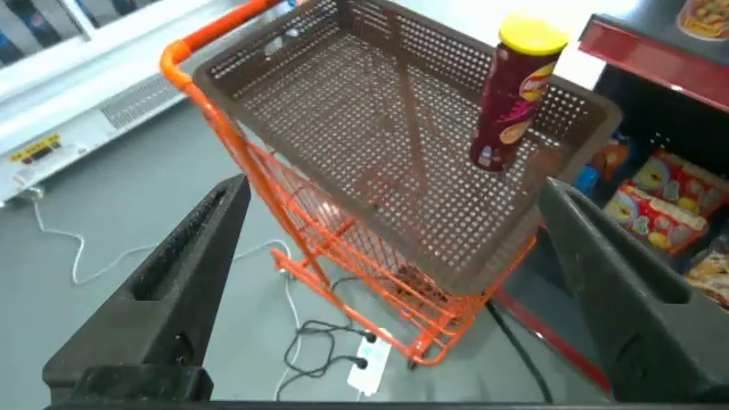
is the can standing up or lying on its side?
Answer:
The can is standing upright.
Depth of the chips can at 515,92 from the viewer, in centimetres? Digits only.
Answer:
41.8
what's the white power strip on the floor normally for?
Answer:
Plugging in several electrical devices
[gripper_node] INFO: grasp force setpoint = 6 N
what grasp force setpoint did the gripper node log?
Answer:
The logged grasp force setpoint is 6 N.
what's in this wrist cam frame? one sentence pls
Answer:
A gripper's two dark fingers point at an orange shopping cart with a brown perforated basket on top holding a dark red can with a yellow lid, next to shelves of packaged snacks.
